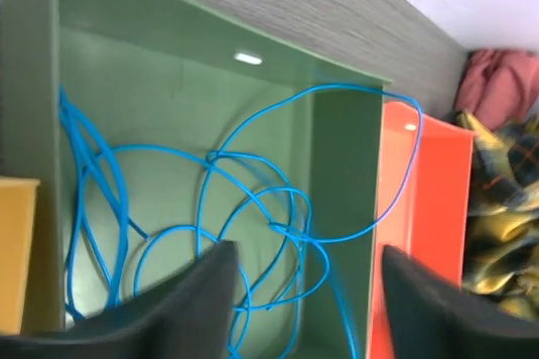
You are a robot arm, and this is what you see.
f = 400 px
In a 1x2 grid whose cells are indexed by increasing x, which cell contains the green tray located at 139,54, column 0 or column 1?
column 0
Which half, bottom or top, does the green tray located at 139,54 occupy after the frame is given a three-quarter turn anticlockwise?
top
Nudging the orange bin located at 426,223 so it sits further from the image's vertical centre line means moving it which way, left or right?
right
